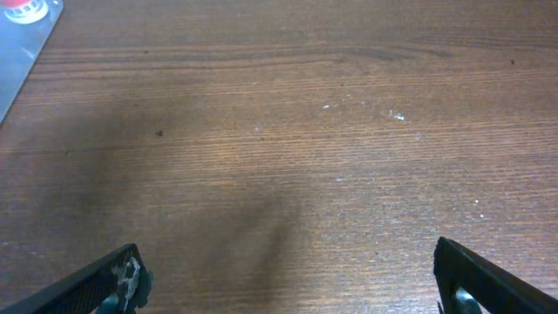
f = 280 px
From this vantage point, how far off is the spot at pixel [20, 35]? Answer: I'd say 23.2 centimetres.
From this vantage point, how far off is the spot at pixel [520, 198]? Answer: I'd say 18.8 centimetres.
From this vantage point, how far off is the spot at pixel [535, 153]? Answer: I'd say 20.3 centimetres.
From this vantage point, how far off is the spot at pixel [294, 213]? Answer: I'd say 18.4 centimetres.
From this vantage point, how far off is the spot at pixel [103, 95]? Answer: I'd say 22.7 centimetres.
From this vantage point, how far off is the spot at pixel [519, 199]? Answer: I'd say 18.8 centimetres.
